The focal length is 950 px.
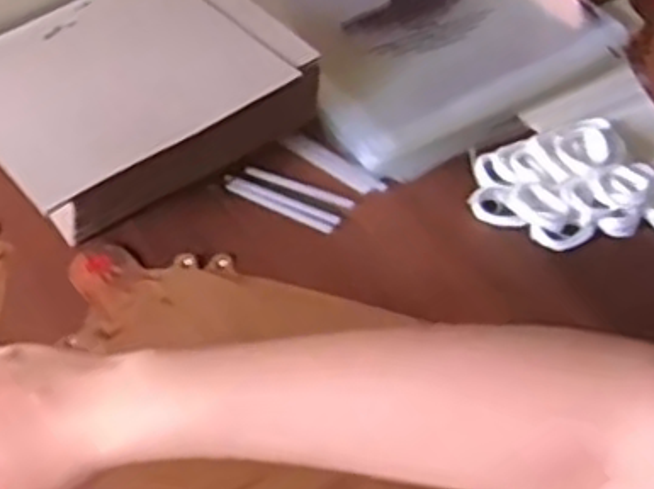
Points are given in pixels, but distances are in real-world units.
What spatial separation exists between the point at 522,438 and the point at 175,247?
0.296m

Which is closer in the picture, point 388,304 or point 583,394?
point 583,394

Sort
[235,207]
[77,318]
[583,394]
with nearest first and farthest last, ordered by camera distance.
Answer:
[583,394] → [77,318] → [235,207]

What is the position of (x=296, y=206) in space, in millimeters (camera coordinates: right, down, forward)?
(-21, -25, 624)

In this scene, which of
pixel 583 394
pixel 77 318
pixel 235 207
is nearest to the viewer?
pixel 583 394

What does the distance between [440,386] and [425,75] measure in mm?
351

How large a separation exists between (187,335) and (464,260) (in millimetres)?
174

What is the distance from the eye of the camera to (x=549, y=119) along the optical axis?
2.222ft

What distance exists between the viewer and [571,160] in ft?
2.045

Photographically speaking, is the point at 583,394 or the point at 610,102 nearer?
the point at 583,394

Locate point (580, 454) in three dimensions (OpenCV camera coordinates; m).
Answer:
(0.093, 0.077, 0.360)

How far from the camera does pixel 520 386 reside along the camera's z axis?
1.216 ft

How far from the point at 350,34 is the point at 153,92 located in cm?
16.3

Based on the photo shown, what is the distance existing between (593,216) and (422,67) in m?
0.167

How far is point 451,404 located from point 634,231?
0.278 meters

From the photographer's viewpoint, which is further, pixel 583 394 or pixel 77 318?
pixel 77 318

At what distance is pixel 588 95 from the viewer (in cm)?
68.2

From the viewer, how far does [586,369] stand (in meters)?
0.365

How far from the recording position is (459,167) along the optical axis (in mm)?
645

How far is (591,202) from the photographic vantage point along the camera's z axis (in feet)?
2.002

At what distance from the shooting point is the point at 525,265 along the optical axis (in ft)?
1.941

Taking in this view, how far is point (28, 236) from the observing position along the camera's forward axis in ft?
1.989

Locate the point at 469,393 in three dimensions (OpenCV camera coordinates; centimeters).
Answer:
(5.5, 5.8, 37.7)
